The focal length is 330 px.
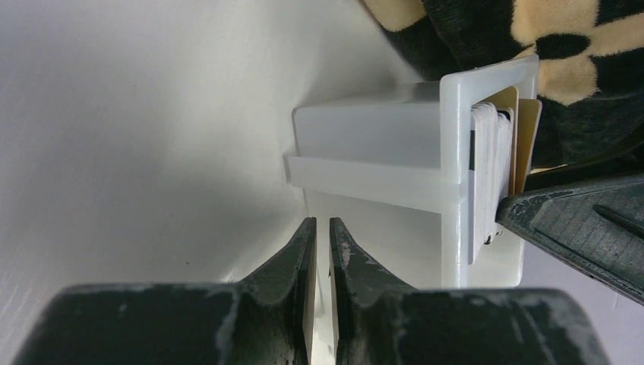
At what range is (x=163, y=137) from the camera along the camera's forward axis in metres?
0.106

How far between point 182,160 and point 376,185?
69mm

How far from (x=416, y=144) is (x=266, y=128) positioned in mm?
63

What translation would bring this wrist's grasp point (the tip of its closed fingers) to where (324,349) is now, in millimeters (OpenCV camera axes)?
(1, 76, 38)

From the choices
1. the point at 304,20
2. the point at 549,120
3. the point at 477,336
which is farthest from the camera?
the point at 549,120

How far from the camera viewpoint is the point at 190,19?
4.27 inches

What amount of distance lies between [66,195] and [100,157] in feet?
0.043

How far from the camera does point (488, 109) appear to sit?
11.2cm

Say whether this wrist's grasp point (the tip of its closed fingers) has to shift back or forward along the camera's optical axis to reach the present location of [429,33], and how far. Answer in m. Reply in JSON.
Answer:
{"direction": "forward", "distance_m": 0.035}

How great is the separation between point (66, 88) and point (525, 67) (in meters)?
0.187

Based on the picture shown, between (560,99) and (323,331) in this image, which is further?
(560,99)

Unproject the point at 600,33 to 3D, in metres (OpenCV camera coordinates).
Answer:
(0.148, -0.081, 0.176)

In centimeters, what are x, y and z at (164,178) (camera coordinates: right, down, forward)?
(-5.4, -0.2, 10.8)

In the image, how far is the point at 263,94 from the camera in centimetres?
13.5

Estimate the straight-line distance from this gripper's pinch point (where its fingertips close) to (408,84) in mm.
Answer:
120

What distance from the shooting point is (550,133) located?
0.284m

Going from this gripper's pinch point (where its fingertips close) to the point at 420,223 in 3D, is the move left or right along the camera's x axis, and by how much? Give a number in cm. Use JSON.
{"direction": "right", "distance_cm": 3.5}

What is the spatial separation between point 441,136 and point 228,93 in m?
0.078

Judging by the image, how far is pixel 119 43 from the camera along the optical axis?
0.093 metres

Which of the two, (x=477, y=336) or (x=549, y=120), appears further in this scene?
(x=549, y=120)

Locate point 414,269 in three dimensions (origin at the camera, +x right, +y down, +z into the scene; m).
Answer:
(0.033, 0.033, 0.125)

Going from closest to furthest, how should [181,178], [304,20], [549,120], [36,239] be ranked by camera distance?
[36,239] → [181,178] → [304,20] → [549,120]

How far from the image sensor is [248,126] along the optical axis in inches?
5.16

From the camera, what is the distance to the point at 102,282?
0.097 meters

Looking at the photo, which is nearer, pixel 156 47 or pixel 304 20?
pixel 156 47

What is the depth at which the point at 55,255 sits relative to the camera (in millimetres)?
88

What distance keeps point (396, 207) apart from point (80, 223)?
0.325 ft
